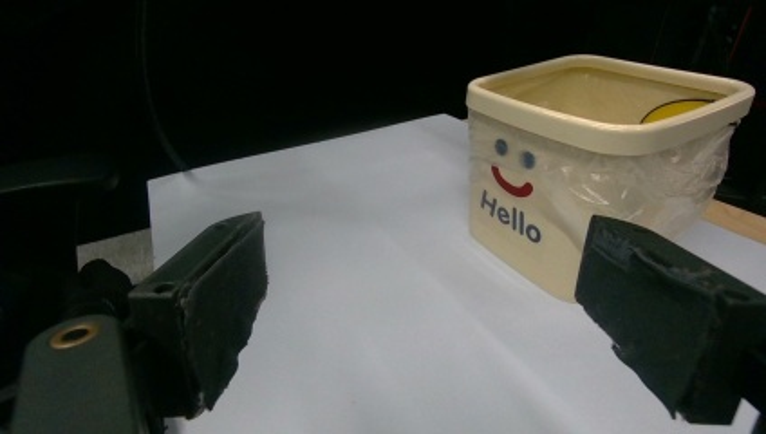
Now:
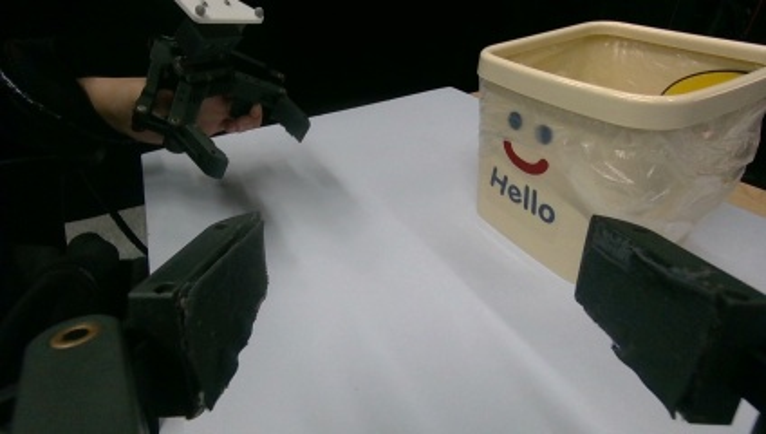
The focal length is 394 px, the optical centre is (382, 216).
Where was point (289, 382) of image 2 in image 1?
[290, 396]
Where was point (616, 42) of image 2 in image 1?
[596, 74]
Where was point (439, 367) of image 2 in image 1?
[433, 381]
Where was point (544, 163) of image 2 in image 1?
[529, 187]
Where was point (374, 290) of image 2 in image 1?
[371, 308]
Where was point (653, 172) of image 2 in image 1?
[626, 194]
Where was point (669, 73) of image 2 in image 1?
[642, 102]
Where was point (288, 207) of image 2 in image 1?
[288, 229]
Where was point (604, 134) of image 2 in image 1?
[581, 160]
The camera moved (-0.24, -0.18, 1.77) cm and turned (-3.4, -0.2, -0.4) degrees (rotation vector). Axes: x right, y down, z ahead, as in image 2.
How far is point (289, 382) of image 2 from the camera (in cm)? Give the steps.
Same point in image 1: (290, 396)
Lens distortion: small
Corrected for the turn = (290, 396) rotated by (3.4, 0.2, 0.4) degrees = (293, 368)
Parallax in y = 368 − 382 = -14 px
Pixels from centre = 368 − 216 = 152 px
Depth = (focal length × move down − pixels from centre × move ahead) / parallax = (394 × (-0.18) − 152 × 1.77) / (-14) = (-70.92 − 269.04) / (-14) = -339.96 / (-14) = 24.3 cm
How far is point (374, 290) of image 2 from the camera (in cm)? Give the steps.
Same point in image 1: (371, 308)
Lens distortion: small
Corrected for the turn = (371, 308) rotated by (3.4, 0.2, 0.4) degrees = (372, 284)
Parallax in y = 284 − 290 = -6 px, too small to triangulate
Depth ≈ 30.2 cm
